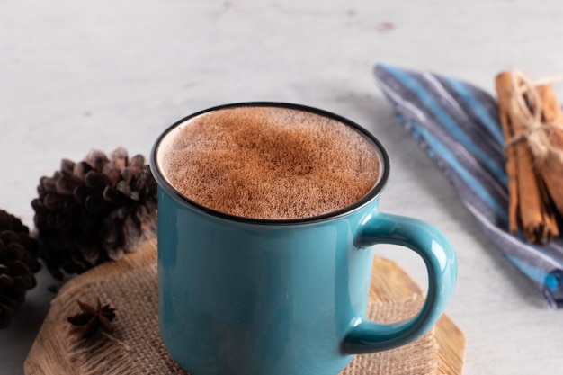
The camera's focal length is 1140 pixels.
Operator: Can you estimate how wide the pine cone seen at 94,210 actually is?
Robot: Looks like 5.8 centimeters.
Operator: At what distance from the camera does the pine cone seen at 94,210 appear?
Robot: 46.6 centimeters from the camera.
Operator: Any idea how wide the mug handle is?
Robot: Just about 3.7 centimeters.
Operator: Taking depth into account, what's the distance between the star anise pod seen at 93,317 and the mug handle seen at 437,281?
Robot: approx 13.7 centimeters
